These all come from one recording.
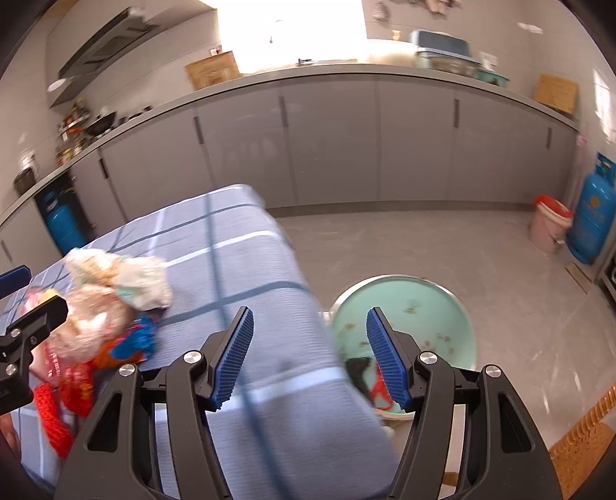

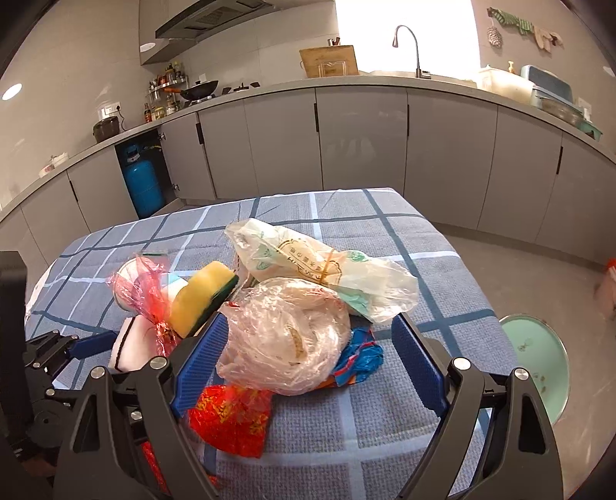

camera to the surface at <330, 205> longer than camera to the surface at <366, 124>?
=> No.
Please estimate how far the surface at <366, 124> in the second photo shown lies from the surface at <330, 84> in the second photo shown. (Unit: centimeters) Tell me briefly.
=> 24.9 cm or so.
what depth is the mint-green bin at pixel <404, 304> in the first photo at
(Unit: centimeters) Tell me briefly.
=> Maybe 37.8 cm.
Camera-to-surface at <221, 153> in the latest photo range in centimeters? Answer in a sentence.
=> It's roughly 134.1 cm from the lens.
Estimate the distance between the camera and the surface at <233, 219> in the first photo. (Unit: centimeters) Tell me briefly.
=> Maybe 34.9 cm.
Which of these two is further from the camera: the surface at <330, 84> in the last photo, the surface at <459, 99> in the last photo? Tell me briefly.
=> Probably the surface at <330, 84> in the last photo.
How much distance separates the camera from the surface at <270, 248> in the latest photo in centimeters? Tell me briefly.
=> Looks like 18.2 cm.
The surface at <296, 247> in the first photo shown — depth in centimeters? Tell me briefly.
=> 109.7 cm, roughly.
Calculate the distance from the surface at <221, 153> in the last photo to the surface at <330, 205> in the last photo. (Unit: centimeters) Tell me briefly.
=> Roughly 123.5 cm.
